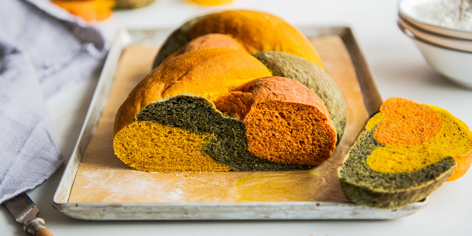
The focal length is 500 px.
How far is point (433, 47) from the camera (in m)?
0.537
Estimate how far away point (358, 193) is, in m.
0.387
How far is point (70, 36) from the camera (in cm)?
64.8
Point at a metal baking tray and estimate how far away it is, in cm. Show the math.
Location: (211, 207)
Endpoints: (69, 159), (426, 199)
Size in the image = √((426 − 69)² + (199 − 159)²) = 359 px
True size ≈ 29.0 cm
Distance from the camera = focal length × true size / size in the image = 500 × 29.0 / 359 = 40.4 cm
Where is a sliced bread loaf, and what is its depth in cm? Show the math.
Location: (243, 33)
Endpoints: (174, 31), (307, 38)
Size in the image = √((307 − 174)² + (38 − 31)²) = 133 px
True size ≈ 14.0 cm
Distance from the camera = focal length × true size / size in the image = 500 × 14.0 / 133 = 52.6 cm
